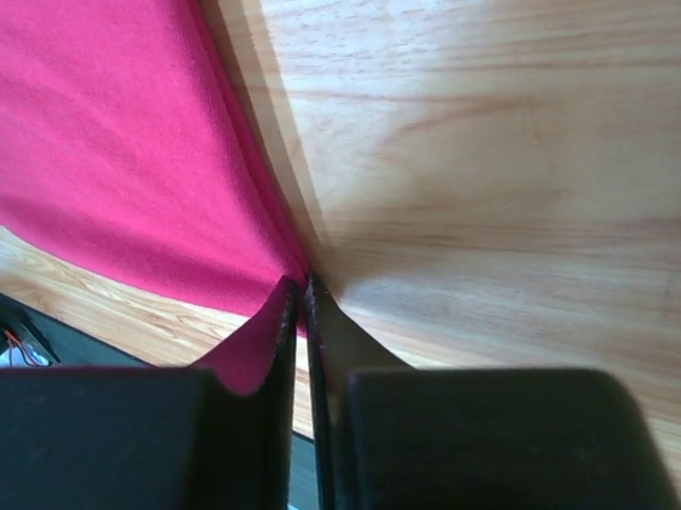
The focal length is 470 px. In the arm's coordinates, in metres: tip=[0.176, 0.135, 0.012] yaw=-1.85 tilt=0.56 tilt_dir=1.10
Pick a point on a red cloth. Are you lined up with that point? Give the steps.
Red cloth: at (81, 105)
Going straight down, the gripper lands at: (303, 282)
Gap right in the image ≈ -0.079 m
Gap up in the image ≈ 0.043 m
Image right, in the arm's axes = (cos(yaw), sin(yaw)) = (cos(-1.85), sin(-1.85)) = (-0.276, -0.961)
Image up, in the arm's axes = (-sin(yaw), cos(yaw)) = (0.961, -0.276)
Move = gap right · image right + gap up · image up = -0.079 · (-0.276, -0.961) + 0.043 · (0.961, -0.276) = (0.063, 0.064) m
Goal = tip + move = (0.176, 0.135) + (0.063, 0.064) = (0.239, 0.199) m
Distance to move = √(0.063² + 0.064²) = 0.090 m
Lined up (within 0.02 m)? 0.090 ≥ 0.02, so no
